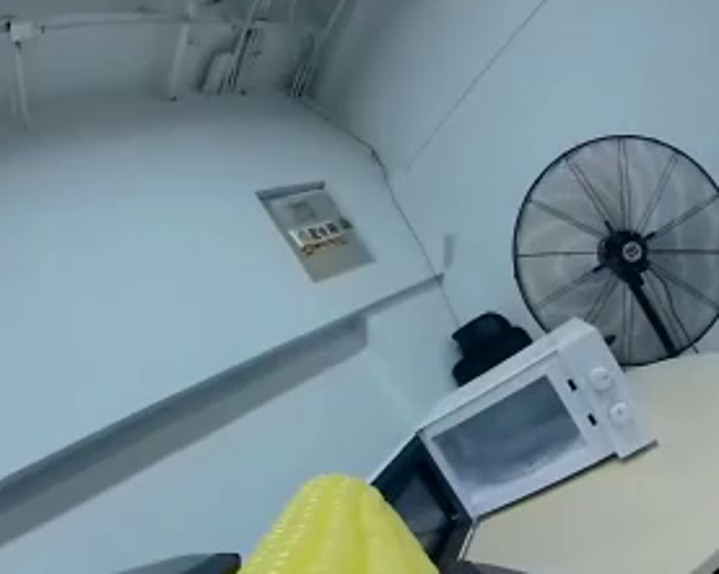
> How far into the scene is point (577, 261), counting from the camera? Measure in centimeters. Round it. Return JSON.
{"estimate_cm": 132}
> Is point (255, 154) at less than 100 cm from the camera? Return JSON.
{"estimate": false}
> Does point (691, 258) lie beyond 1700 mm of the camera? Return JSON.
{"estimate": false}
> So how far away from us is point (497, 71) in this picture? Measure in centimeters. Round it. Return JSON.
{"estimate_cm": 184}
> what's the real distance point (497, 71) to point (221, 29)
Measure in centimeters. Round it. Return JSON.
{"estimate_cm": 140}
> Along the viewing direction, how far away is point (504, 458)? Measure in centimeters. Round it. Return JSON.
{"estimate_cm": 76}
